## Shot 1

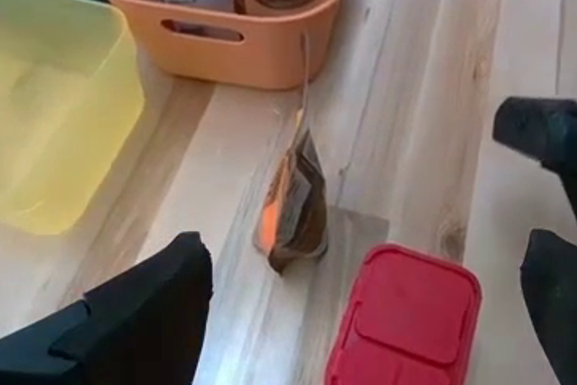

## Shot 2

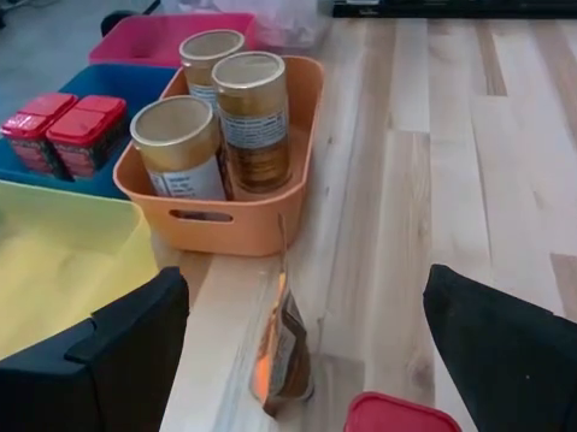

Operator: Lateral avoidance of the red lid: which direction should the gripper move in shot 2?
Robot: left
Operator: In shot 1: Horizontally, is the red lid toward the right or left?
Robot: right
